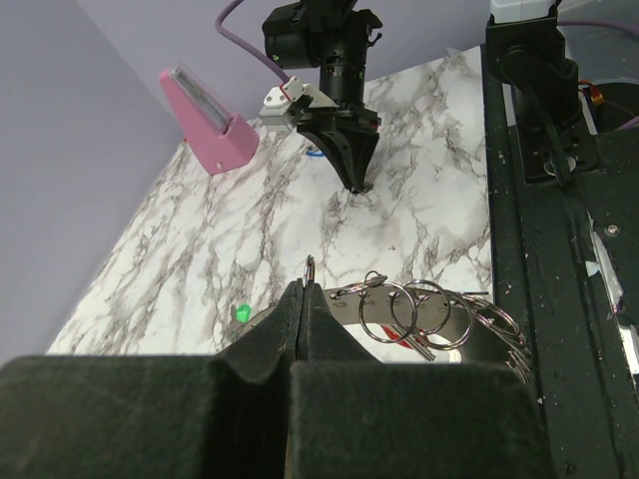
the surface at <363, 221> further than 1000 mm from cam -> No.
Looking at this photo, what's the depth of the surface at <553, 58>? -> 386 mm.
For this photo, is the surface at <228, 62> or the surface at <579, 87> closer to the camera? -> The surface at <579, 87>.
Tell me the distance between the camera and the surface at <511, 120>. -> 510 mm.
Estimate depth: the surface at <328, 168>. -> 623 mm.
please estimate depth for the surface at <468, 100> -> 573 mm.
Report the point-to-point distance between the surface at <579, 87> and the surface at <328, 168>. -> 349 mm.
